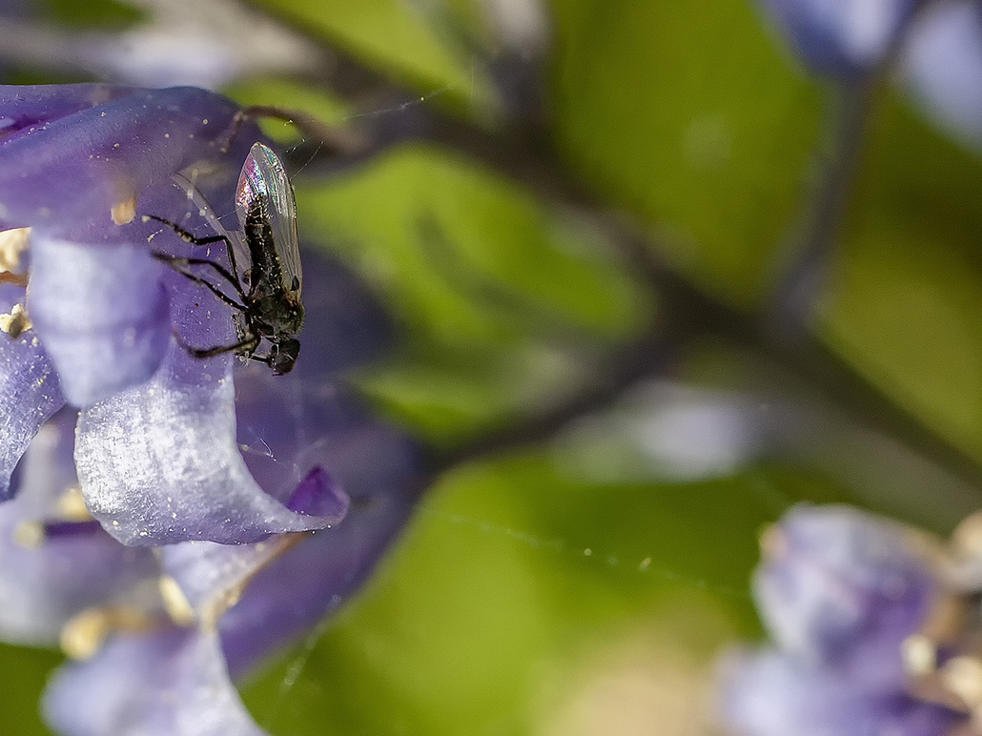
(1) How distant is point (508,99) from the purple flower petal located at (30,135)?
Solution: Approx. 3.5cm
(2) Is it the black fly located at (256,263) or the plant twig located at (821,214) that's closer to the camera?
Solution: The black fly
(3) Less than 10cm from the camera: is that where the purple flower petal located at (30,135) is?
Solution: Yes
